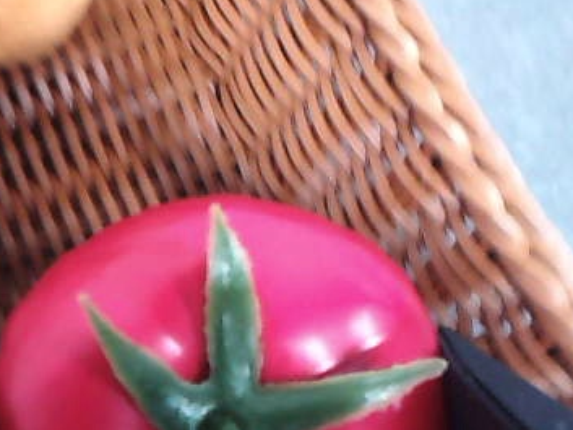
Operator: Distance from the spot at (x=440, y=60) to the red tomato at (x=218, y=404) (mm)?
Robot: I get 84 millimetres.
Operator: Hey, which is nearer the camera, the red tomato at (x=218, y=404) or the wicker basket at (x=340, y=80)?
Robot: It's the red tomato.
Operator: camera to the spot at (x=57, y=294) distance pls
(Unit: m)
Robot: 0.117 metres.
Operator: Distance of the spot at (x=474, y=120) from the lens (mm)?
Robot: Close to 149 millimetres.
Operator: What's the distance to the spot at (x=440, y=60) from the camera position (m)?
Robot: 0.151 metres, roughly.
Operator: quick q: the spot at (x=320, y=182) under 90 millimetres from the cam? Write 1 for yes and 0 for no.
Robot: 0
